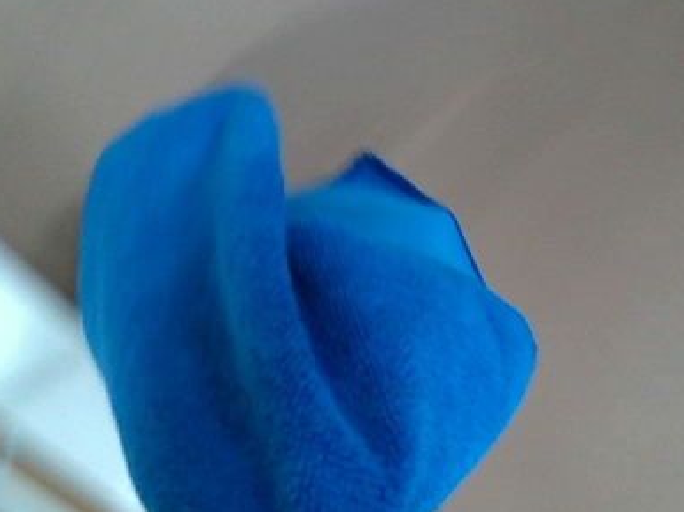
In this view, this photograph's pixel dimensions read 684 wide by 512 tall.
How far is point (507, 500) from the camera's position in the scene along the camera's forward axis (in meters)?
0.500

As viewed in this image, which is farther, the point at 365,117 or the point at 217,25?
the point at 365,117

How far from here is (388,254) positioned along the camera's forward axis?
0.150 m

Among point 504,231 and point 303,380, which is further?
point 504,231

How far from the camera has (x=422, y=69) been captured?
0.405m

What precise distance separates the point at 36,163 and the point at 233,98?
0.346 feet

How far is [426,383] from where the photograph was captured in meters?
0.127

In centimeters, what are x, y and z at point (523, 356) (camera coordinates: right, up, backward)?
(4.1, -2.3, -15.4)

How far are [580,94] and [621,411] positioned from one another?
24.4 centimetres

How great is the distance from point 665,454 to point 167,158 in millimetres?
469

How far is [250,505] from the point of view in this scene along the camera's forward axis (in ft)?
0.343

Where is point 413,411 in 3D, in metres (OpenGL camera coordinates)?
(0.013, -0.027, -0.119)

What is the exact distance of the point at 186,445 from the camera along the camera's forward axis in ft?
0.384

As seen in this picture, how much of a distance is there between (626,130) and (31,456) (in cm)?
42.0

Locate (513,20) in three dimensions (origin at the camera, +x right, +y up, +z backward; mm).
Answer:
(106, 146, -414)

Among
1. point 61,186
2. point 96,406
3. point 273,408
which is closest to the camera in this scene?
point 273,408

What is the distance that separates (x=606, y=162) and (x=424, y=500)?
1.312 ft

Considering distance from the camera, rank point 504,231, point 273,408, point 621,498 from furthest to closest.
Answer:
point 621,498
point 504,231
point 273,408

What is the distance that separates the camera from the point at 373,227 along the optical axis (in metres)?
0.323

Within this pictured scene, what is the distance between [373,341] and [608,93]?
381 mm

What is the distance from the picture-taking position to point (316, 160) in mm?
400

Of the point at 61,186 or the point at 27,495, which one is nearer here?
the point at 61,186

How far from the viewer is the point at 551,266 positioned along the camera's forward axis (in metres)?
0.463
